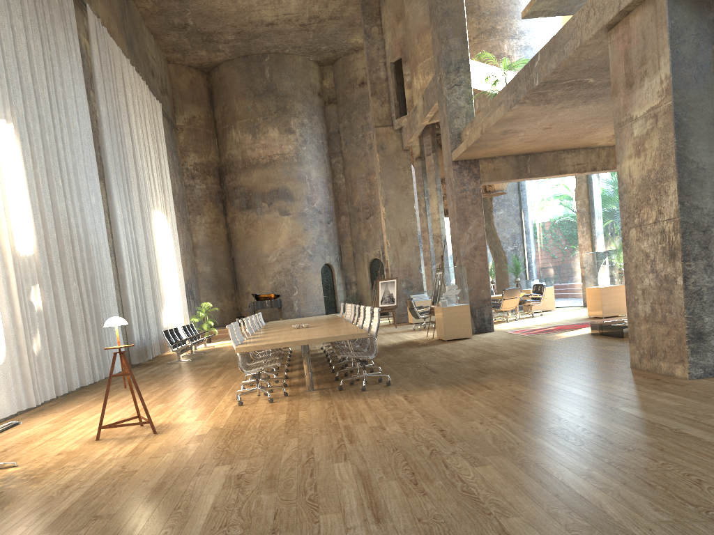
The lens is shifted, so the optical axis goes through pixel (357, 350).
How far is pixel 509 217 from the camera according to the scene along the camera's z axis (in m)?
20.2

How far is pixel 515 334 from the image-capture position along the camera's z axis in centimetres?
1281

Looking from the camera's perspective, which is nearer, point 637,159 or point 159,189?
point 637,159

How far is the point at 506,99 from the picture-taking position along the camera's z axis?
34.4ft

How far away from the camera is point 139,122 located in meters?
18.4

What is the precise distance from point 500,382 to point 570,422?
227 cm

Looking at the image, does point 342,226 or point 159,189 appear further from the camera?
point 342,226

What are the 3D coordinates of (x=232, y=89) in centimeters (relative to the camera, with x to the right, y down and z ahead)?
(-531, -1113, 2613)

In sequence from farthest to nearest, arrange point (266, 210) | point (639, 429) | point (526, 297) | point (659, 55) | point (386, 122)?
point (266, 210) → point (386, 122) → point (526, 297) → point (659, 55) → point (639, 429)

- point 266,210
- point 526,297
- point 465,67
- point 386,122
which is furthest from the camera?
point 266,210

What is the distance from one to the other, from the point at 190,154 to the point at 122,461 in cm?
2336

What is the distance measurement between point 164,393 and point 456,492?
6941mm

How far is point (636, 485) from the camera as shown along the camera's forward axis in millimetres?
3485

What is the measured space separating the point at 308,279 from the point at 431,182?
884 cm

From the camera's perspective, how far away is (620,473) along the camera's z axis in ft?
12.2

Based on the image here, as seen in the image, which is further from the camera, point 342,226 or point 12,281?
point 342,226

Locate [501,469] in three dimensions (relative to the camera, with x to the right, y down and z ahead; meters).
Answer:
(0.95, 0.79, 4.03)

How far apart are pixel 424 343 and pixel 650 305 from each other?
6.46 meters

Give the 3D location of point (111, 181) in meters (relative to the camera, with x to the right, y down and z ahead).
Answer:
(-5.91, -4.07, 14.77)

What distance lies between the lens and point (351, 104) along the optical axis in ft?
88.9

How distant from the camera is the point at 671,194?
20.1 feet

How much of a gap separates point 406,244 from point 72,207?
11.2m

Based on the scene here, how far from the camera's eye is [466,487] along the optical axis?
12.4 feet
